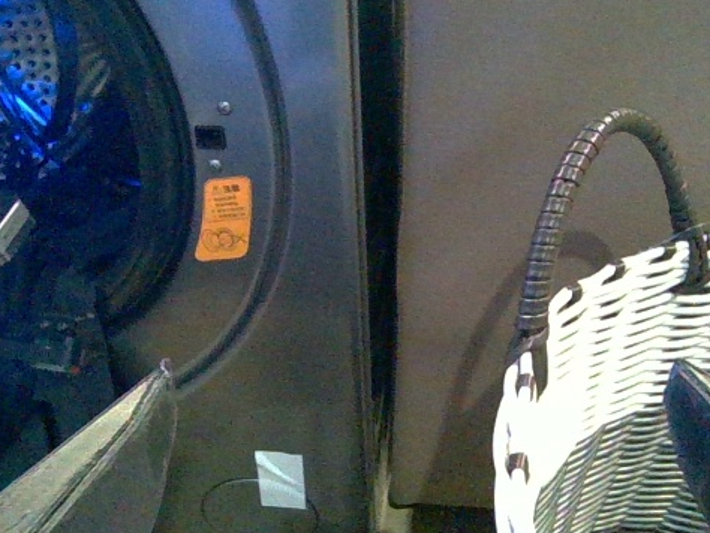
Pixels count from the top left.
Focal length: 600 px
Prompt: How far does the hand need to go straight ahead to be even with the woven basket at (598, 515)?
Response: 0.190 m

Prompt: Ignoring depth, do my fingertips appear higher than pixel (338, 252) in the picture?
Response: No

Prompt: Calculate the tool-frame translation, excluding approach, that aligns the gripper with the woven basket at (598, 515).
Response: Right 0.161 m, down 0.302 m

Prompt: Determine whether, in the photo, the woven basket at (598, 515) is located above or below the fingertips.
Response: Below

